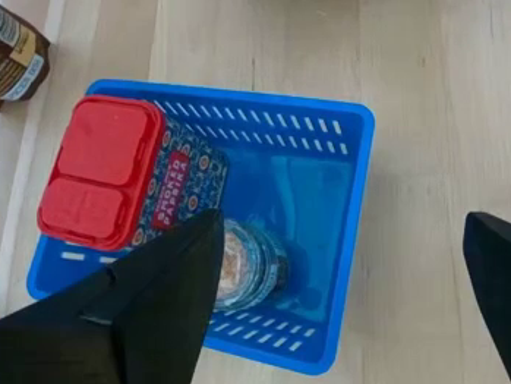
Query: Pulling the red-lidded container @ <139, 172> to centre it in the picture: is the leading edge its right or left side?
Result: right
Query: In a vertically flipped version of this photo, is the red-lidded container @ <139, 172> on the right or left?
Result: left
